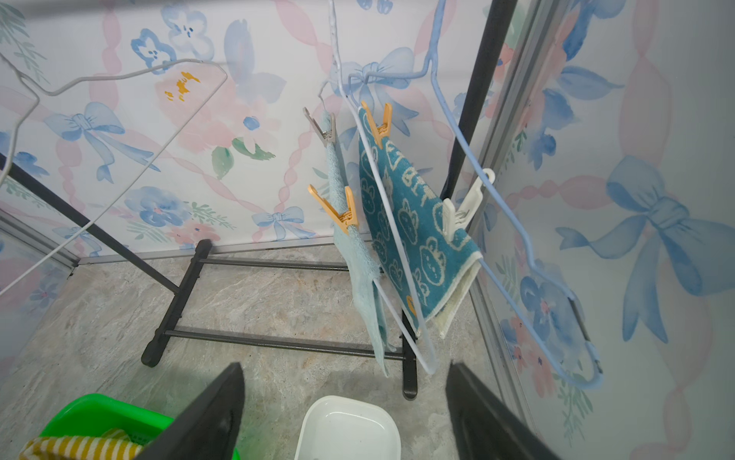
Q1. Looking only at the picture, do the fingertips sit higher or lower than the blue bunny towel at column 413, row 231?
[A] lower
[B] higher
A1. [A] lower

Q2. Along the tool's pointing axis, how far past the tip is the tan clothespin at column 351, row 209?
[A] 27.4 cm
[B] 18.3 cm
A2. [B] 18.3 cm

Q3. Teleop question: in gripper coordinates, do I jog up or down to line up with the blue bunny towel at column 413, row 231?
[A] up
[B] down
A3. [B] down

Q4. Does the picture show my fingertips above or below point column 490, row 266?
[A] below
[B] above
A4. [A] below

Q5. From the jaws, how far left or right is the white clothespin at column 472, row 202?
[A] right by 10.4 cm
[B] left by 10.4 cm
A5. [A] right by 10.4 cm

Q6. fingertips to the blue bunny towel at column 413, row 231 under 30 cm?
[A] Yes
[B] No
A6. [A] Yes

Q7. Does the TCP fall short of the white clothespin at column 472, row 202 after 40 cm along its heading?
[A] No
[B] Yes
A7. [A] No

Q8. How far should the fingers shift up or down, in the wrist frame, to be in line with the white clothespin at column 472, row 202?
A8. Up by 0.7 cm.

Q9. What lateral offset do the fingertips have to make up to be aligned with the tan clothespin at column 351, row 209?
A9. Left by 0.2 cm.

